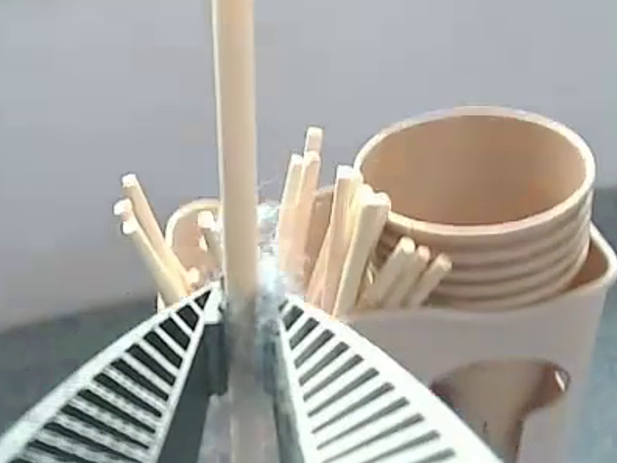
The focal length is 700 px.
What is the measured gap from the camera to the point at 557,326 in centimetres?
23.2

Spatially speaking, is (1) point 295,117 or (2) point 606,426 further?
(1) point 295,117

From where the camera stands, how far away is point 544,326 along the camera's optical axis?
231 millimetres

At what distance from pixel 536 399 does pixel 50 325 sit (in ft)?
1.09

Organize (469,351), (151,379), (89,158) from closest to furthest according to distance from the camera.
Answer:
(151,379)
(469,351)
(89,158)

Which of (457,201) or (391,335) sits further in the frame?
(457,201)

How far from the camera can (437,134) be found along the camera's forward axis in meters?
0.26

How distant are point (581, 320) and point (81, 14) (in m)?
0.30

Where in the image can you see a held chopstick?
(231, 134)

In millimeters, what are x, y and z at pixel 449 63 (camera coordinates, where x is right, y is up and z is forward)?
(92, 110, 463)

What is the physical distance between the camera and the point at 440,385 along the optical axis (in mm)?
246

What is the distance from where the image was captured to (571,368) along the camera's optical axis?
9.66 inches

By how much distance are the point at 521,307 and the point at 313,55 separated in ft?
0.83

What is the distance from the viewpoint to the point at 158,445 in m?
0.09

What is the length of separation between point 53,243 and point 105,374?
0.37 meters

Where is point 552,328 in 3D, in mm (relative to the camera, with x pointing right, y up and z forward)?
(77, -30, 232)

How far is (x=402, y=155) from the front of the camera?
264 mm

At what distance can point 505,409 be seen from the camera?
0.26 m
